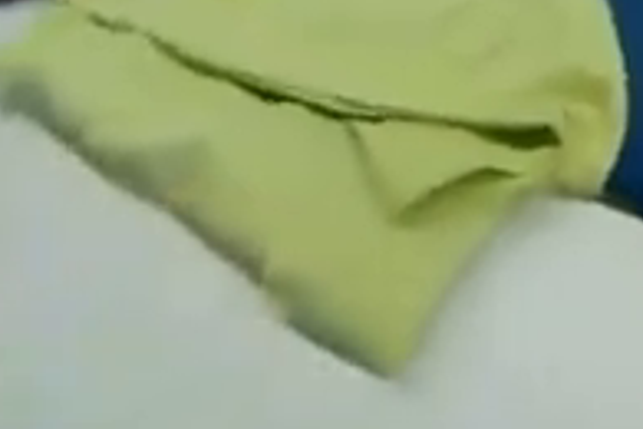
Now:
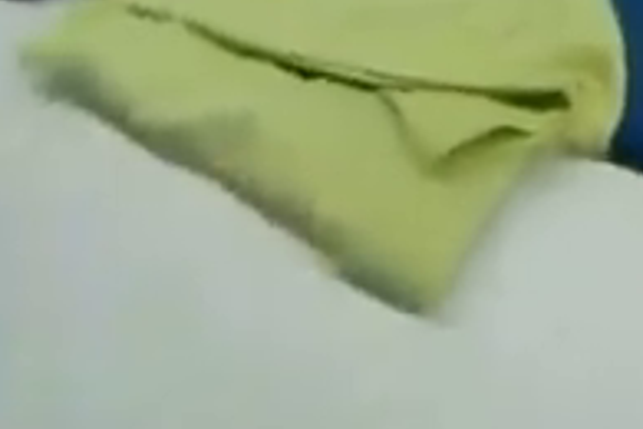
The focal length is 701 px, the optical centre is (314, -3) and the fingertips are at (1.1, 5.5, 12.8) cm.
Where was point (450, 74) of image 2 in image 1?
[427, 102]
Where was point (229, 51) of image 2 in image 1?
[190, 69]
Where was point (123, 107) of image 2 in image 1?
[76, 128]
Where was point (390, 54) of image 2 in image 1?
[363, 77]
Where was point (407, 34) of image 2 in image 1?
[382, 52]
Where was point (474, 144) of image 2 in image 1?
[452, 187]
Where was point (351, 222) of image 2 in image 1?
[310, 271]
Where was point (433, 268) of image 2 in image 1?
[400, 325]
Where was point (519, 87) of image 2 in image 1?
[503, 122]
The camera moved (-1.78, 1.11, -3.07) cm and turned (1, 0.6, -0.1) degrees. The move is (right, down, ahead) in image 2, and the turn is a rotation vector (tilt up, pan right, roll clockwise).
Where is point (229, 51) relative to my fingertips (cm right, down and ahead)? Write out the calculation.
In image 1: (190, 69)
Lens distortion: small
With the camera's turn undone = (190, 69) rotated by (-1, -0.6, 0.1) degrees = (182, 81)
Disparity in x = 182 - 229 = -47 px
Pixels from centre = 182 - 314 = -132 px
Depth = (focal length × move right - pixels from centre × move ahead) / disparity = (701 × (-1.78) - (-132) × (-3.07)) / (-47) = (-1247.78 - 405.24) / (-47) = -1653.02 / (-47) = 35.2 cm
Right of the camera = (x - centre x) × depth / focal length = (229 - 314) × 35.2 / 701 = -4.3 cm
Down from the camera = (y - centre y) × depth / focal length = (51 - (-3)) × 35.2 / 701 = 2.7 cm
From the fingertips = (right, down, depth) - fingertips = (-4.3, 2.7, 35.2) - (1.1, 5.5, 12.8) = (-5.4, -2.8, 22.4) cm
Between the fingers? no
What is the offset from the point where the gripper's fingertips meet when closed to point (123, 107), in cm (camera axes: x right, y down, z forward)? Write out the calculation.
In image 1: (76, 128)
Lens distortion: too large to triangulate
Depth by eye ≈ 33.9 cm
Right of the camera ≈ -9.6 cm
Down from the camera ≈ 5.5 cm
From the fingertips = (right, down, depth) - fingertips = (-9.6, 5.5, 33.9) - (1.1, 5.5, 12.8) = (-10.7, 0.0, 21.1) cm
Between the fingers? no
